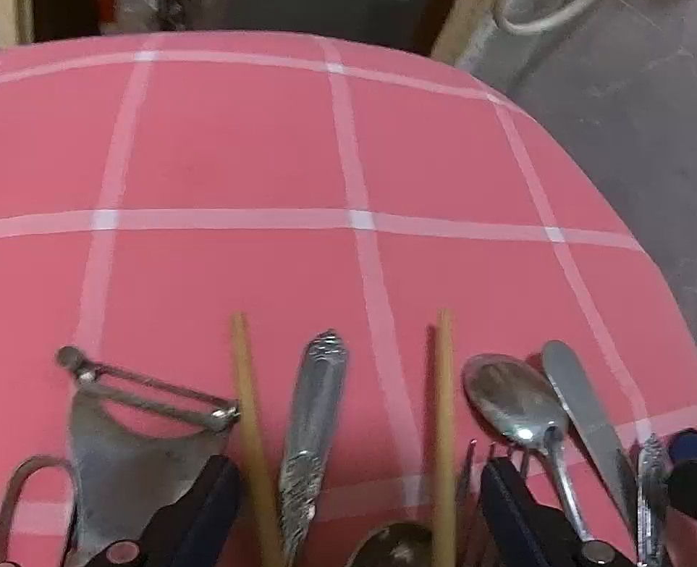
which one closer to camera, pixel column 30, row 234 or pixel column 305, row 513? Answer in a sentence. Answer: In the depth comparison of pixel column 30, row 234 and pixel column 305, row 513, the closer one is pixel column 305, row 513.
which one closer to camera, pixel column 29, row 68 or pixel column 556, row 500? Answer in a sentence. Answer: In the depth comparison of pixel column 29, row 68 and pixel column 556, row 500, the closer one is pixel column 556, row 500.
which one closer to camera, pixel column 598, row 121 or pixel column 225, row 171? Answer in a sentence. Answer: In the depth comparison of pixel column 598, row 121 and pixel column 225, row 171, the closer one is pixel column 225, row 171.
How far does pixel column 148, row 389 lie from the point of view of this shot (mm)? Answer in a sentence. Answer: The distance between the lens and pixel column 148, row 389 is 123mm.
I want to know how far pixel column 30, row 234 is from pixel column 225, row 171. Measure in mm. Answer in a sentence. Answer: Taking depth into account, pixel column 30, row 234 and pixel column 225, row 171 are 83mm apart.
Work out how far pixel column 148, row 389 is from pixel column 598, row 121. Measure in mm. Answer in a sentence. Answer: Taking depth into account, pixel column 148, row 389 and pixel column 598, row 121 are 703mm apart.
